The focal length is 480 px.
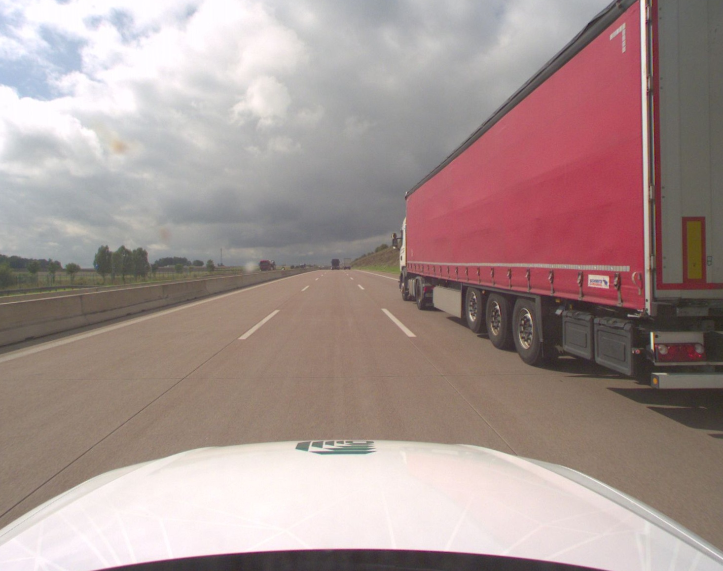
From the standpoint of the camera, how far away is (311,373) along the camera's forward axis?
6.69 meters

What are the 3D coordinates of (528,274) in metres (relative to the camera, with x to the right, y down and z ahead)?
(2.33, -0.16, 6.92)

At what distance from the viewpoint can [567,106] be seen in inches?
224

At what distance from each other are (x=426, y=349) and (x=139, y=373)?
460 centimetres

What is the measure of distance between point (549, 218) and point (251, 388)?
14.0ft

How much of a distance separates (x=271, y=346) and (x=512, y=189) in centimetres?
488

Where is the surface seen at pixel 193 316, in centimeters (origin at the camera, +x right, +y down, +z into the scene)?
(-502, 91, 1396)

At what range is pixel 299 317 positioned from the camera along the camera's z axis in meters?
13.4

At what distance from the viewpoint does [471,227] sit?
9.60 m

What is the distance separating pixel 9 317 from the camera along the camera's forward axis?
9.42 metres

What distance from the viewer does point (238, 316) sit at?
14.0 metres

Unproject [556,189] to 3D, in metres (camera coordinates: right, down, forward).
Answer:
(2.37, -1.17, 6.01)

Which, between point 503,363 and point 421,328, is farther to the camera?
point 421,328

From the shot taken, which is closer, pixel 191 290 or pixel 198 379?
pixel 198 379

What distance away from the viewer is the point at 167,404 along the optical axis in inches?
203

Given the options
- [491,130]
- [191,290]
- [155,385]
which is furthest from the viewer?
[191,290]

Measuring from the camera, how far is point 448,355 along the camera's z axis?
7883 mm

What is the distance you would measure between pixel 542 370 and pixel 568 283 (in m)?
1.58

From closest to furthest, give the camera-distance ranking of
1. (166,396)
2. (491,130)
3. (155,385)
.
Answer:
(166,396)
(155,385)
(491,130)

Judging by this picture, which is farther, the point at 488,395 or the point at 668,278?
the point at 488,395

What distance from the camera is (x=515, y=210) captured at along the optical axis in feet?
24.1

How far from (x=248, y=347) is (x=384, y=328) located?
352cm

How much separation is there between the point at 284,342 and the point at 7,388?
4.46 metres
